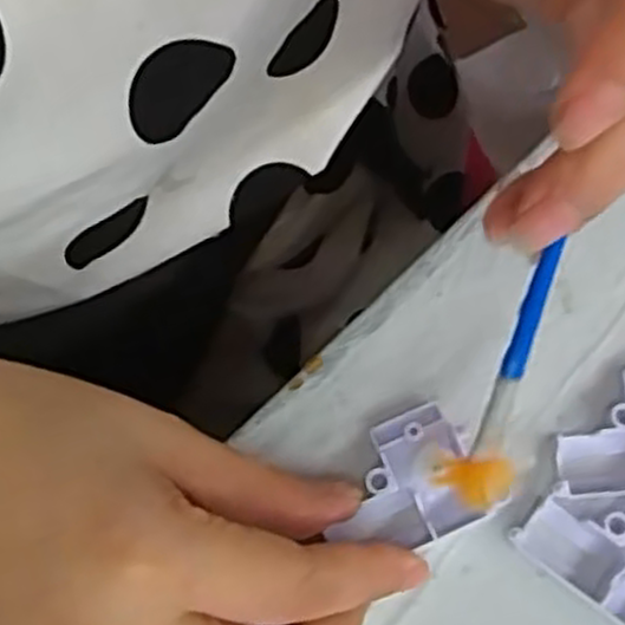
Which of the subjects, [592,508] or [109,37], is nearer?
[109,37]

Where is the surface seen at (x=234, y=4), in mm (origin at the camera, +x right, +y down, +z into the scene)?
(-19, -75, 222)

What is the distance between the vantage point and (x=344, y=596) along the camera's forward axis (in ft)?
0.715

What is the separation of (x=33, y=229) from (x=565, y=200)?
0.475 ft

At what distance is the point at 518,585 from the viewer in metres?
0.250

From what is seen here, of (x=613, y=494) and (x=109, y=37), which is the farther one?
(x=613, y=494)

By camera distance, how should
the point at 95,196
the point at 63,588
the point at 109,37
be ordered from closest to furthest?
the point at 63,588
the point at 109,37
the point at 95,196

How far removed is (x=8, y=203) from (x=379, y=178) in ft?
0.702

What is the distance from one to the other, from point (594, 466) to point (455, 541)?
0.046 meters

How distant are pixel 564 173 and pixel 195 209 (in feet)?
0.511

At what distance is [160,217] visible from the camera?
0.959 ft

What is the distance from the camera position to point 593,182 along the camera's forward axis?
166 millimetres

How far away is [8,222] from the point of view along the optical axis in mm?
238

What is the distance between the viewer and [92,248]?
28.1cm

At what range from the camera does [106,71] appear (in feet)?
0.733

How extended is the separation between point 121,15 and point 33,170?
4.4cm

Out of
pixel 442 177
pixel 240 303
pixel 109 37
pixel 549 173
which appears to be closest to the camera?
pixel 549 173

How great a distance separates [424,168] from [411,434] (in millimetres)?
226

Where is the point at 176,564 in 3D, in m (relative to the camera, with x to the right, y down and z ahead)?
(-0.029, 0.053, 0.193)

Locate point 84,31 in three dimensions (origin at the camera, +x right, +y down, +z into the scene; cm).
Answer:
(-5.4, -6.7, 21.9)

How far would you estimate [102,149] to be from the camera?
0.759 ft

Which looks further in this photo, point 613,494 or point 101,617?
point 613,494

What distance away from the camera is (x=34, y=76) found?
8.64 inches
